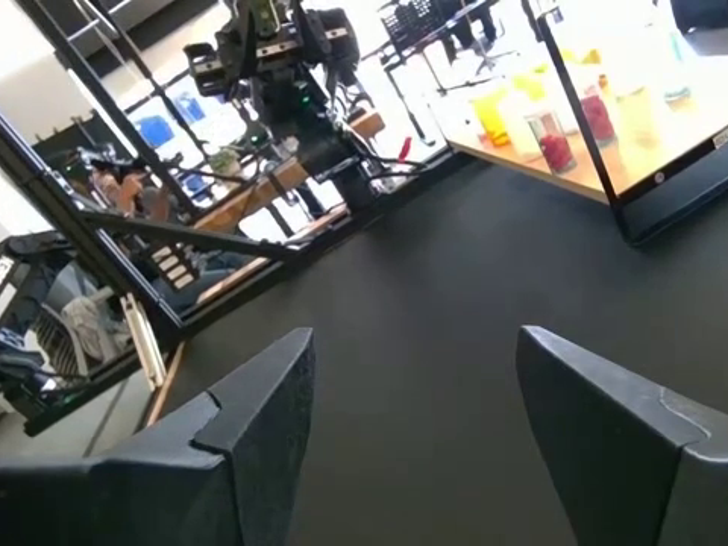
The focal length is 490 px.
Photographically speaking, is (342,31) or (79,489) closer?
(79,489)

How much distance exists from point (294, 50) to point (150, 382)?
50.2 cm

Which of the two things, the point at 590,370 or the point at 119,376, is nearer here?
the point at 590,370

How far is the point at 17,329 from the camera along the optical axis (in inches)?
31.53

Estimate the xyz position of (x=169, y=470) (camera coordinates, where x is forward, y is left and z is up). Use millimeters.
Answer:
(44, 17, -17)

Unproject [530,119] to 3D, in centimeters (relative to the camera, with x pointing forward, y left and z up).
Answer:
(46.9, -16.1, 14.9)

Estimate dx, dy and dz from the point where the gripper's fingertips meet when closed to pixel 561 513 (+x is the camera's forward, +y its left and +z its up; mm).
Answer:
(116, -77, -93)

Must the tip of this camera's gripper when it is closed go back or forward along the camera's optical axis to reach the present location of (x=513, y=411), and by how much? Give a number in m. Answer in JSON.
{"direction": "forward", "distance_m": 0.181}

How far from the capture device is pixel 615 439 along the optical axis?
0.072 meters

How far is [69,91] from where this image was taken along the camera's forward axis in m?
2.996

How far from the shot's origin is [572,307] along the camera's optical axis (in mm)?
337

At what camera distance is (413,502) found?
275 millimetres

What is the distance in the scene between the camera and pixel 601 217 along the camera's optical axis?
410mm

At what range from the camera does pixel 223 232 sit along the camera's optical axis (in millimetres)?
773

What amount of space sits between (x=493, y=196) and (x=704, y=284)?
0.299 meters

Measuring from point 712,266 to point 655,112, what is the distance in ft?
0.578

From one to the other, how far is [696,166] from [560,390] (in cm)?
40.6

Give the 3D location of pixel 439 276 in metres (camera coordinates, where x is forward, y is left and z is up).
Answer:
(0.477, -0.073, -0.004)

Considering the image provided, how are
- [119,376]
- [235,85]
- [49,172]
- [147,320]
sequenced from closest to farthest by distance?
[235,85] → [49,172] → [147,320] → [119,376]

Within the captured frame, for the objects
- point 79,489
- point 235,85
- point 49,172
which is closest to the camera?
point 79,489

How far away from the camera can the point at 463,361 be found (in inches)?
13.82

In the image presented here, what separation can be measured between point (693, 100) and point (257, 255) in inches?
23.45

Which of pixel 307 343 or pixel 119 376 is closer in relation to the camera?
pixel 307 343

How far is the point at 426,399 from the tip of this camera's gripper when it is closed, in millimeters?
243

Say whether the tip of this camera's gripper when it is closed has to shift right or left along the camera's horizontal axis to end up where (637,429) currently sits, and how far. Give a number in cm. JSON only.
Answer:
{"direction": "right", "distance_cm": 2.3}

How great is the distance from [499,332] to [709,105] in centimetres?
24.3

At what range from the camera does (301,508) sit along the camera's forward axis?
1.043 feet
